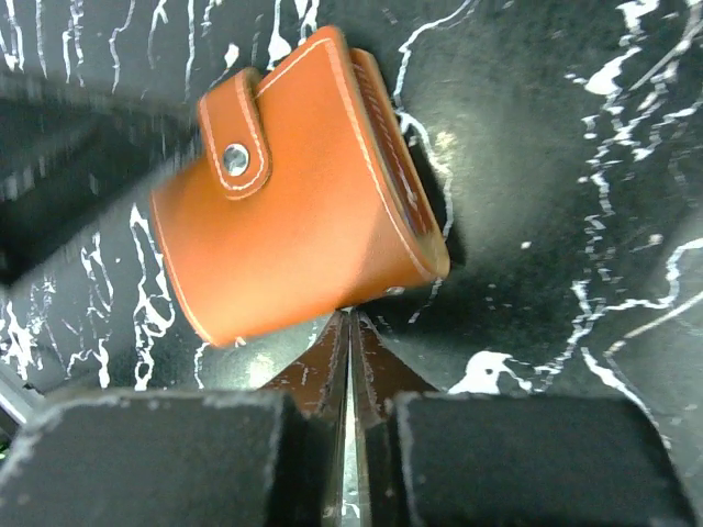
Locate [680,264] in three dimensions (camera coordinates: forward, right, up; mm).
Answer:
(103, 78, 1)

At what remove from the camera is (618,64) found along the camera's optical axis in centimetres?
9.9

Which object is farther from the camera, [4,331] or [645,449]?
[4,331]

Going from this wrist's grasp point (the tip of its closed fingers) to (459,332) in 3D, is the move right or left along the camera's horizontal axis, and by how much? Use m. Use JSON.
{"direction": "right", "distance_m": 0.034}

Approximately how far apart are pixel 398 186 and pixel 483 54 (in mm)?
41

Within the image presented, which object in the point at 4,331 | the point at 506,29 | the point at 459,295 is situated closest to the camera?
the point at 506,29

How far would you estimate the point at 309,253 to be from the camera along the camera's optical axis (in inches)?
5.19

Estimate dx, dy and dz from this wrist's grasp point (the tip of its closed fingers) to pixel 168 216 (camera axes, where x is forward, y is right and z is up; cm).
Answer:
(1.0, -6.8, 3.8)

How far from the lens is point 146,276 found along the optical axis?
0.207 m

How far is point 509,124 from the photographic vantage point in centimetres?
11.3

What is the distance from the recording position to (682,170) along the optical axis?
98mm

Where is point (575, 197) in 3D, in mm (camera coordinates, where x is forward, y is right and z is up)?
(110, 57, 18)

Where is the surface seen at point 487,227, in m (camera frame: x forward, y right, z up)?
(0.123, 0.038, 0.012)

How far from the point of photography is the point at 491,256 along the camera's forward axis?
125mm

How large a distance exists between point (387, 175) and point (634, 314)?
0.074 meters

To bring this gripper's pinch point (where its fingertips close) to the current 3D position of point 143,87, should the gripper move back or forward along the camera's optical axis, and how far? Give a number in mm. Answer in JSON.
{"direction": "forward", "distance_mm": 27}

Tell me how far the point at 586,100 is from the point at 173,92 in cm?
14.7

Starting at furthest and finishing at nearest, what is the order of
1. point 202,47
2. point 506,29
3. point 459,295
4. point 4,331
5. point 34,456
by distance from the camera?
point 4,331
point 202,47
point 459,295
point 506,29
point 34,456

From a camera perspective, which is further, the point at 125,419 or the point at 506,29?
the point at 506,29

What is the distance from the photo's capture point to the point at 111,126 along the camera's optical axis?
13.0 centimetres

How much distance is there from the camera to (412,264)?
0.397ft

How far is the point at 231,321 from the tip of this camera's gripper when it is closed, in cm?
4.2

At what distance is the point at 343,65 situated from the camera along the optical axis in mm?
116

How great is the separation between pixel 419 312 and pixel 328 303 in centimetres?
3.0

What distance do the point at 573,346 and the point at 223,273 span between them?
111 mm

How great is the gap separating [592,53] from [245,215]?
0.105m

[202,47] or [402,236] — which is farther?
[202,47]
